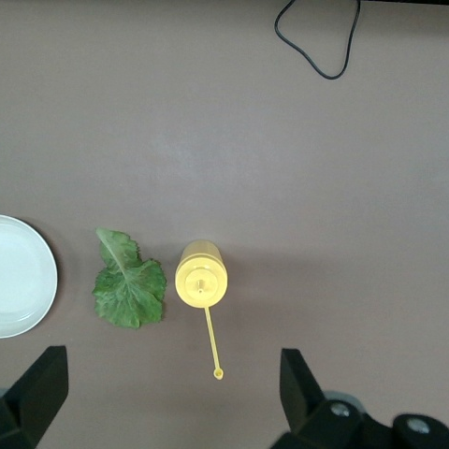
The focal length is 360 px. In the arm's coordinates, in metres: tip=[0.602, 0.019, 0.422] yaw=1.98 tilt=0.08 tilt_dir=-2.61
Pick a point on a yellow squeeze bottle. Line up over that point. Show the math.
Yellow squeeze bottle: pixel (202, 278)
Going straight down, the gripper lands at: (192, 269)
Gap right in the image ≈ 0.011 m
Gap up in the image ≈ -0.009 m
Image right, in the arm's axes = (cos(yaw), sin(yaw)) = (cos(1.98), sin(1.98)) = (-0.398, 0.917)
Image up, in the arm's axes = (-sin(yaw), cos(yaw)) = (-0.917, -0.398)
Move = gap right × image right + gap up × image up = 0.011 × (-0.398, 0.917) + (-0.009) × (-0.917, -0.398) = (0.004, 0.014) m
Target = tip + move = (0.602, 0.019) + (0.004, 0.014) = (0.606, 0.033) m
Distance to move = √(0.004² + 0.014²) = 0.015 m
Lined up before moving (within 0.02 m)? 0.015 < 0.02, so yes
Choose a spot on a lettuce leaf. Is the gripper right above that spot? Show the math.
Lettuce leaf: pixel (129, 290)
Going straight down, the gripper lands at: (192, 269)
Gap right in the image ≈ -0.103 m
Gap up in the image ≈ -0.058 m
Image right, in the arm's axes = (cos(yaw), sin(yaw)) = (cos(1.98), sin(1.98)) = (-0.398, 0.917)
Image up, in the arm's axes = (-sin(yaw), cos(yaw)) = (-0.917, -0.398)
Move = gap right × image right + gap up × image up = -0.103 × (-0.398, 0.917) + (-0.058) × (-0.917, -0.398) = (0.094, -0.071) m
Target = tip + move = (0.602, 0.019) + (0.094, -0.071) = (0.696, -0.052) m
Distance to move = √(0.094² + (-0.071)²) = 0.118 m
Lined up (within 0.02 m)? 0.118 ≥ 0.02, so no
